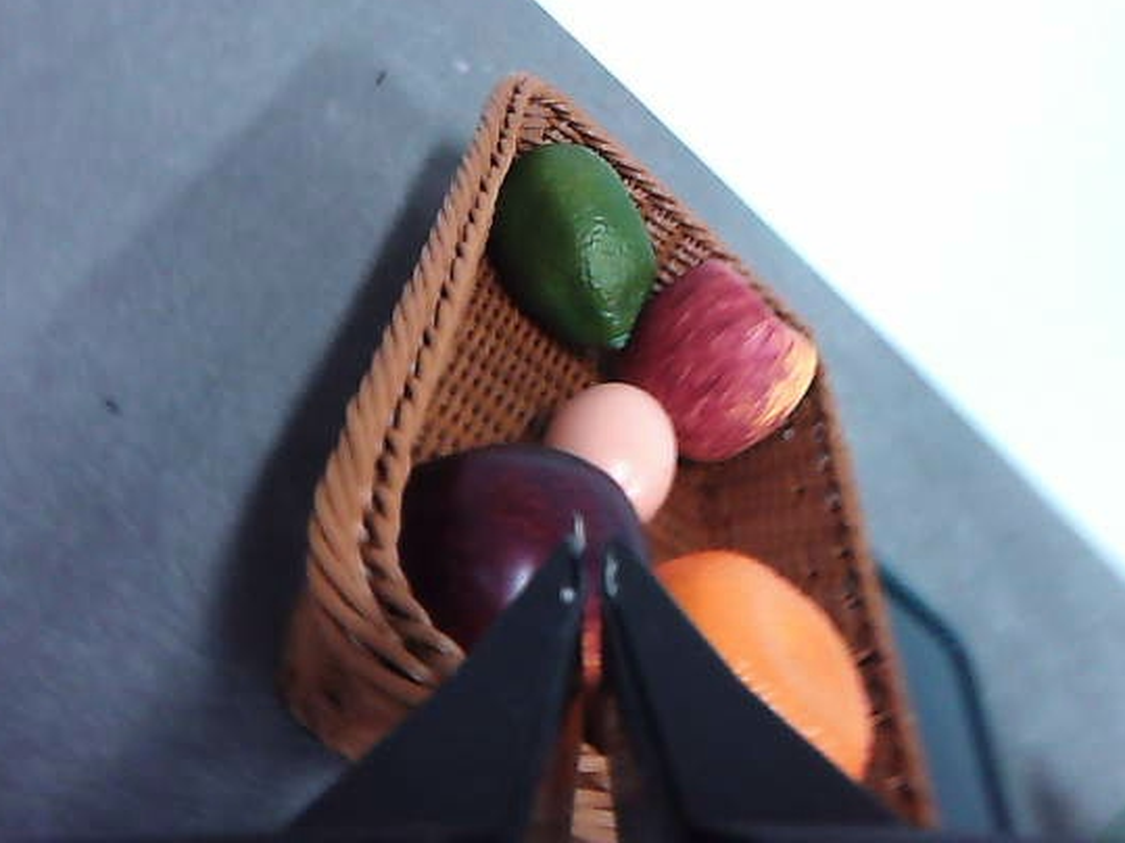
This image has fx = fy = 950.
Input: Is the green fruit at [575, 245] small enough across to fit a 10 centimeters opening? Reply YES or NO.
Output: YES.
Input: depth check: the red-yellow apple at [721, 362] vs the pinkish egg at [616, 437], which is farther
Output: red-yellow apple
Input: Is it the basket at [431, 366] or the green fruit at [575, 245] that's closer to the camera?
Output: basket
Input: What depth would a depth sensor at the camera report for the dark purple fruit at [501, 533]? Give it in centimetres.
Output: 20.1
